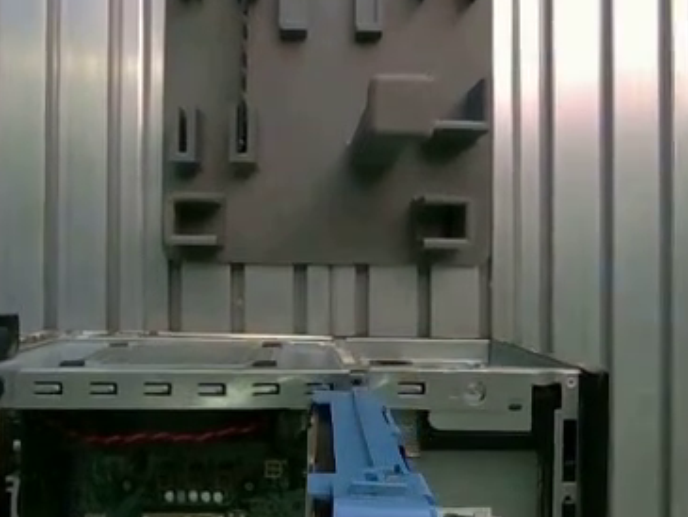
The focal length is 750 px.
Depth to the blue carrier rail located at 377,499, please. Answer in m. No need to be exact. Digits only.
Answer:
0.14
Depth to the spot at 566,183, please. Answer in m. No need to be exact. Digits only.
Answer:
0.49
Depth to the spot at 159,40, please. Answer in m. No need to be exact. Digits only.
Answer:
0.47
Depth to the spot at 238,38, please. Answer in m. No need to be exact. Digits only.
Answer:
0.47
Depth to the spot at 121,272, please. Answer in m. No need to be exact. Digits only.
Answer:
0.47
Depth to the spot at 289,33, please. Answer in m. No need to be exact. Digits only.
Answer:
0.46
